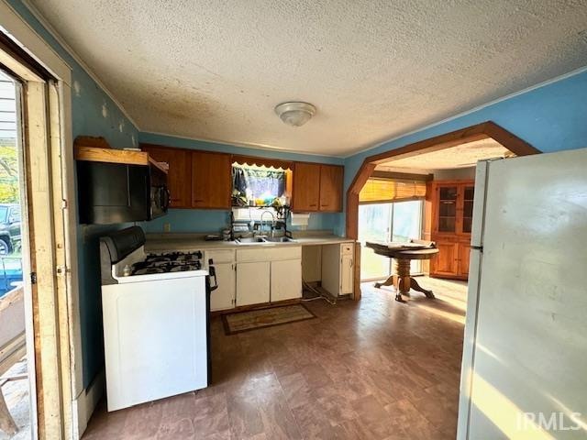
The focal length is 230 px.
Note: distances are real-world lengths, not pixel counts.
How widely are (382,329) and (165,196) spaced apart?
279 centimetres

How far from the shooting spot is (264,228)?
3.71 meters

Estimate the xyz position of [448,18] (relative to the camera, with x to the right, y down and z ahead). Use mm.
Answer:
(689, -898, 1048)

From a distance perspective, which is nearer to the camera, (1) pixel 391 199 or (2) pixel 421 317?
(2) pixel 421 317

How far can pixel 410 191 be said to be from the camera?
15.5ft

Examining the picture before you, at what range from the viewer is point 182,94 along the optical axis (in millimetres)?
1858

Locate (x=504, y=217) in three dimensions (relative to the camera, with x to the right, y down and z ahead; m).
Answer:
(0.97, -0.01, 1.07)

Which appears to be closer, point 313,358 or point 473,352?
point 473,352

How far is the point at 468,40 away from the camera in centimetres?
118

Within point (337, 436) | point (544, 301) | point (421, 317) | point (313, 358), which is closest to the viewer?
point (544, 301)

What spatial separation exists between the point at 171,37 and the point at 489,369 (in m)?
2.28

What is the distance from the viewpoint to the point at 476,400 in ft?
3.88

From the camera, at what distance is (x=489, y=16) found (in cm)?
103

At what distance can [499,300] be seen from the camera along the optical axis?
1.09m

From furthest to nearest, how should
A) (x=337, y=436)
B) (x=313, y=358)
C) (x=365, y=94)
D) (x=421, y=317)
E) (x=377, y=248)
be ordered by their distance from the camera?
(x=377, y=248)
(x=421, y=317)
(x=313, y=358)
(x=365, y=94)
(x=337, y=436)

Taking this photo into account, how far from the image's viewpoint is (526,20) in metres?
1.05

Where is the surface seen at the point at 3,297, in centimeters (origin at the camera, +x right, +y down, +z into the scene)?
(-181, 48, 146)

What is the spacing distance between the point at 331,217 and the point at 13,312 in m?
3.69

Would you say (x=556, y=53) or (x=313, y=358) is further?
(x=313, y=358)

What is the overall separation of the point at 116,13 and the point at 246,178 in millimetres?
2518

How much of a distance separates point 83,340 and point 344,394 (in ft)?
6.02

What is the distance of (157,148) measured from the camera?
2.89 m

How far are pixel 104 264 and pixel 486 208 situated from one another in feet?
7.34
